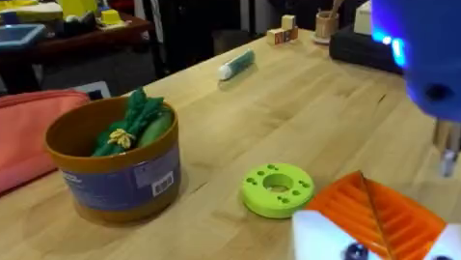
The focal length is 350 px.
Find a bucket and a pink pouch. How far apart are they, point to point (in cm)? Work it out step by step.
Bucket: at (122, 185), depth ≈ 35.8 cm
Pink pouch: at (12, 119), depth ≈ 44.6 cm
Offset in the image plane ≈ 19.7 cm
Depth offset = 44.6 − 35.8 = 8.8 cm
Total distance = √(offset in the image plane² + depth offset²) = √(19.7² + 8.8²) = 21.6 cm
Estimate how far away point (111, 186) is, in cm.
35.4
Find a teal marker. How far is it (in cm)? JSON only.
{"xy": [243, 61], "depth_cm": 78.2}
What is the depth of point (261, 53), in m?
0.888
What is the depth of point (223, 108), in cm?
63.5
